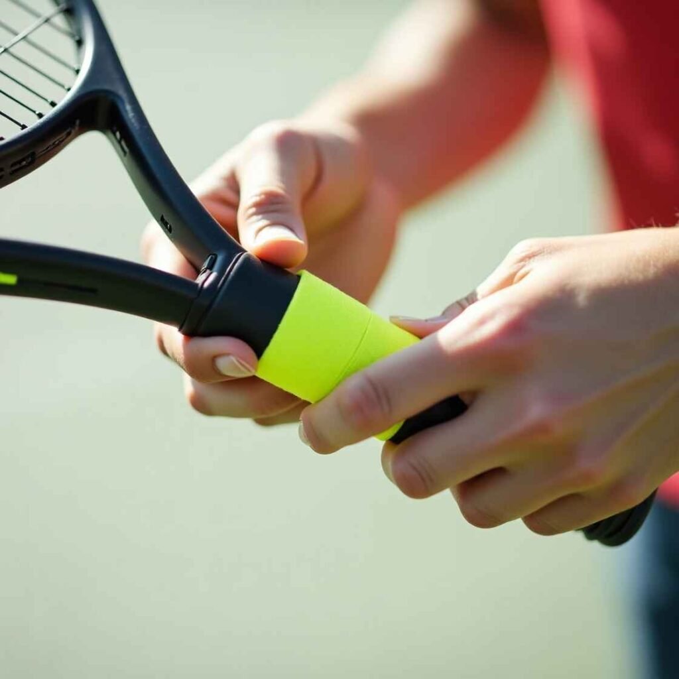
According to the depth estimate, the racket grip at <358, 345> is 0.447 meters from the camera.
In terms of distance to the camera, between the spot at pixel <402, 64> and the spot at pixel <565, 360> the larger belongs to the spot at pixel <402, 64>.
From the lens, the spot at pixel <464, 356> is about 0.438 meters away.
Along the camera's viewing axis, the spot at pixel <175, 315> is 0.441 meters out.
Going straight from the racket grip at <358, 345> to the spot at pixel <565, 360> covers 0.060 meters.
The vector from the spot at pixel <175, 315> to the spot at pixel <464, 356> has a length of 0.084 meters.
